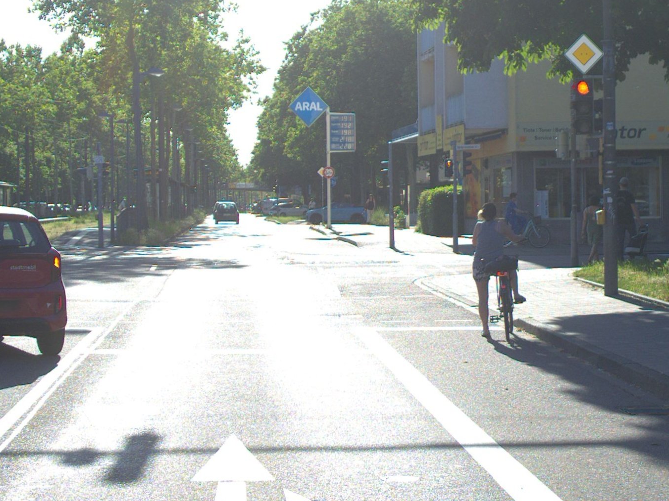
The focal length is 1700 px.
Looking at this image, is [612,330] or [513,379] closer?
[513,379]

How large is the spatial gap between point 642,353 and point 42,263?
581 centimetres

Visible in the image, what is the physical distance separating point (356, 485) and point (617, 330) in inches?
378

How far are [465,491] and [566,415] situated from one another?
3572 mm

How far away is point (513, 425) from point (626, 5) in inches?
616

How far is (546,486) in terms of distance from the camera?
9.44 metres

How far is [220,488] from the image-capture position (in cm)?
921

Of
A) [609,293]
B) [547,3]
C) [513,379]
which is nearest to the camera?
[513,379]

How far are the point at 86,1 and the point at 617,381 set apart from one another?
49379mm

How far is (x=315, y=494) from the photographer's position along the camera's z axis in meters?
9.06

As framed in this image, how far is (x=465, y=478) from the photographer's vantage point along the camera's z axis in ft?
31.6

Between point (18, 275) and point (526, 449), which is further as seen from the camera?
point (18, 275)

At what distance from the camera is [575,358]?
16825 millimetres

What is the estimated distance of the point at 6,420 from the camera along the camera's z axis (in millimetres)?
11991

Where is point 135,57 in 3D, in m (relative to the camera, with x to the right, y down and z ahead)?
(-8.83, -8.49, 75.27)

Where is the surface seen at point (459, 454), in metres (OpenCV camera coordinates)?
(0.78, 1.27, 10.60)

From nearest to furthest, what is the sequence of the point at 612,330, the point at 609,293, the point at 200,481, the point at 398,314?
the point at 200,481 < the point at 612,330 < the point at 398,314 < the point at 609,293

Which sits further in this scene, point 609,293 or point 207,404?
point 609,293

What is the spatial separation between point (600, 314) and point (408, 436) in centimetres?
966

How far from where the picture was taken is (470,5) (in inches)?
1172

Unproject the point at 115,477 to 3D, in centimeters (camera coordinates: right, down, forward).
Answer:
(-124, 128, 966)

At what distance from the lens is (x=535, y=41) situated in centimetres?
2962

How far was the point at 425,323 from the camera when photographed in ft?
69.6
